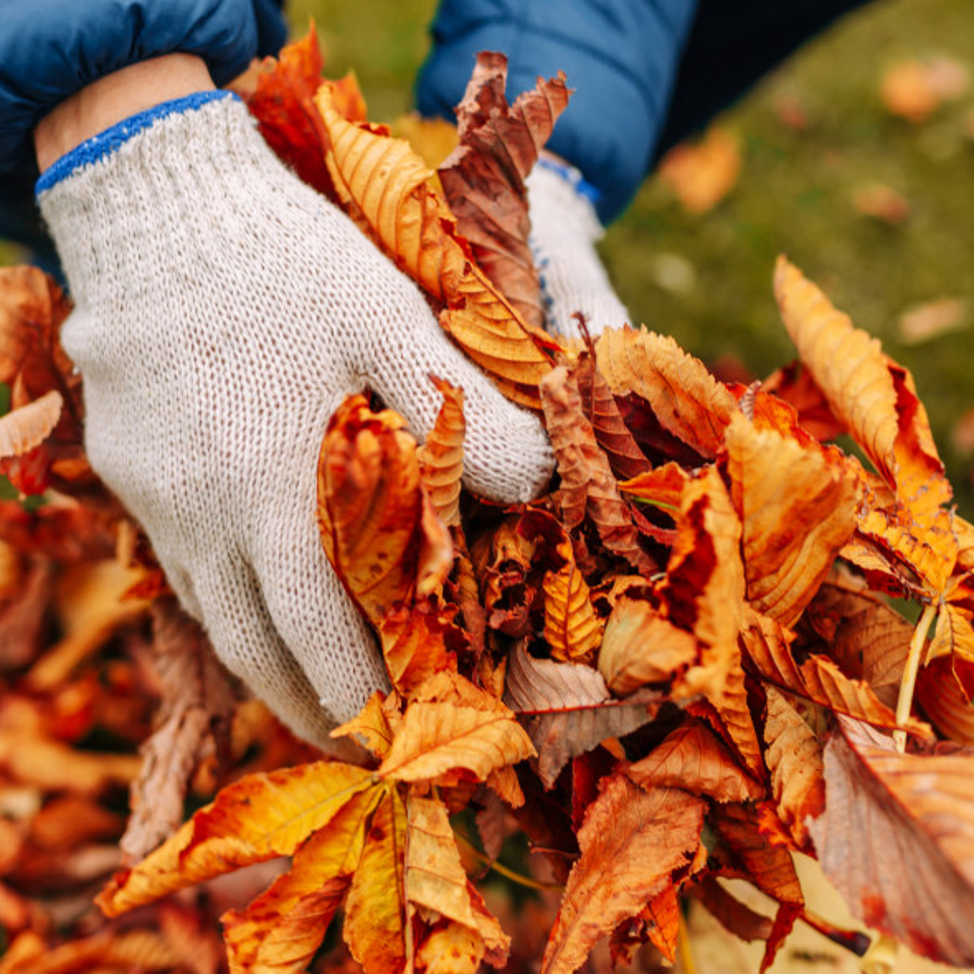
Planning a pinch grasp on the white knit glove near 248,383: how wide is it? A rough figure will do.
12 cm

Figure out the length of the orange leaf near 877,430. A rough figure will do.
11 cm

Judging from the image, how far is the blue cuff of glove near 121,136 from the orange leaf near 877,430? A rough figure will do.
25 cm

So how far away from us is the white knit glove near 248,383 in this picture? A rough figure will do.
37 cm

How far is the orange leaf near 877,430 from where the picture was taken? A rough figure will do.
36 cm

